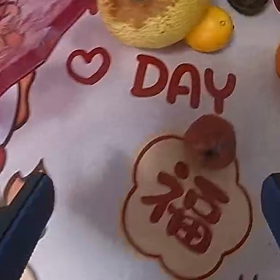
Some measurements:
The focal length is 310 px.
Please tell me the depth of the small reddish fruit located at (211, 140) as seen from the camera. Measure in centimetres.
Close to 17.0 centimeters.
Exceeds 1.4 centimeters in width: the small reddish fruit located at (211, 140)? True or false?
True.
